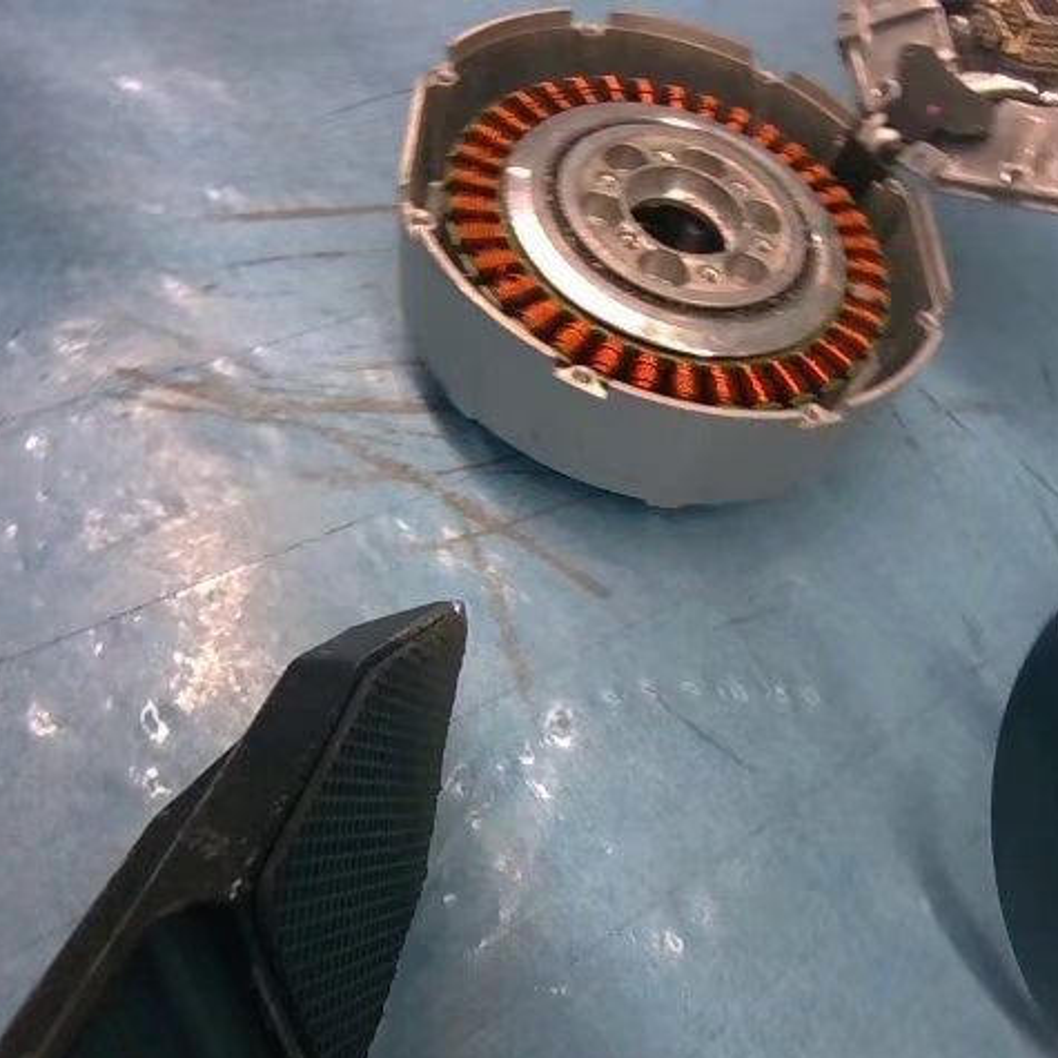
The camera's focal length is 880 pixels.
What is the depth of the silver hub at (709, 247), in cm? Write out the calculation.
Actual size: about 5.9 cm
Edges: (514, 150), (833, 309)
Size in pixels = sqrt((833 - 514)^2 + (309 - 150)^2) = 356 px
Depth = focal length * actual size / size in pixels = 880 * 5.9 / 356 = 14.6 cm
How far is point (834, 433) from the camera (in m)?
0.14
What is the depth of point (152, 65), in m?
0.16
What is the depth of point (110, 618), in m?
0.12
